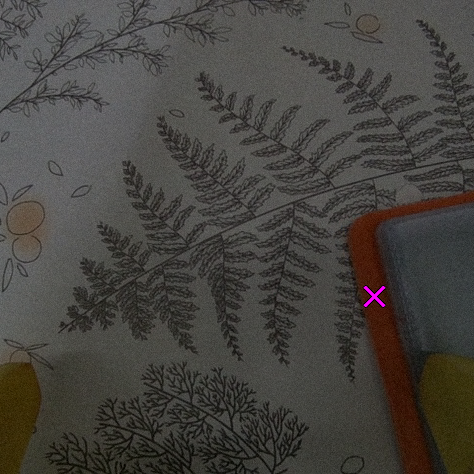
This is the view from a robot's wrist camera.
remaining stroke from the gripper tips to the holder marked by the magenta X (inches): 0.7
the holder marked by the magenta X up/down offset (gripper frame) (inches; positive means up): 0.5
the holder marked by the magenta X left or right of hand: right
